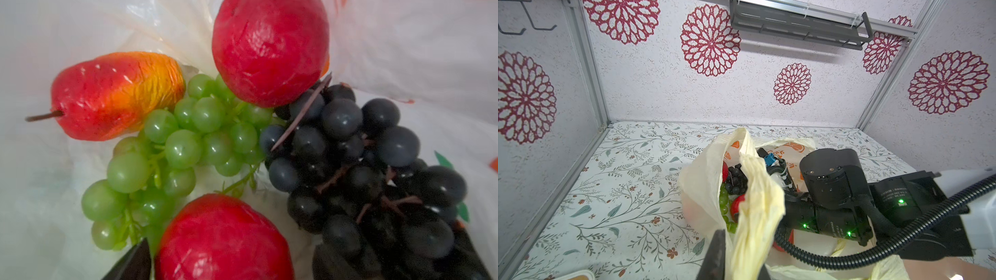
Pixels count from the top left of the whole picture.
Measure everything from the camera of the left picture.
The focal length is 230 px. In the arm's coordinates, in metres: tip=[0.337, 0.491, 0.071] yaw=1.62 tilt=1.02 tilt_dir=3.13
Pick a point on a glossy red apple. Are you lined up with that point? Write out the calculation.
Glossy red apple: pixel (223, 278)
Going straight down, the gripper lands at: (233, 258)
Error right in the image ≈ -0.005 m
Error up in the image ≈ -0.007 m
Image right, in the arm's axes = (cos(yaw), sin(yaw)) = (cos(1.62), sin(1.62)) = (-0.049, 0.999)
Image up, in the arm's axes = (-sin(yaw), cos(yaw)) = (-0.999, -0.049)
Move = error right · image right + error up · image up = -0.005 · (-0.049, 0.999) + (-0.007) · (-0.999, -0.049) = (0.007, -0.005) m
Goal = tip + move = (0.337, 0.491) + (0.007, -0.005) = (0.344, 0.486) m
Distance to move = √(0.007² + (-0.005)²) = 0.009 m
Lined up (within 0.02 m)? 0.009 < 0.02, so yes
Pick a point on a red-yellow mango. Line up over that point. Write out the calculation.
Red-yellow mango: pixel (116, 94)
Going straight down, the gripper lands at: (233, 258)
Error right in the image ≈ -0.061 m
Error up in the image ≈ 0.068 m
Image right, in the arm's axes = (cos(yaw), sin(yaw)) = (cos(1.62), sin(1.62)) = (-0.049, 0.999)
Image up, in the arm's axes = (-sin(yaw), cos(yaw)) = (-0.999, -0.049)
Move = error right · image right + error up · image up = -0.061 · (-0.049, 0.999) + 0.068 · (-0.999, -0.049) = (-0.065, -0.064) m
Goal = tip + move = (0.337, 0.491) + (-0.065, -0.064) = (0.272, 0.427) m
Distance to move = √((-0.065)² + (-0.064)²) = 0.091 m
Already lined up (within 0.02 m)? 0.091 ≥ 0.02, so no
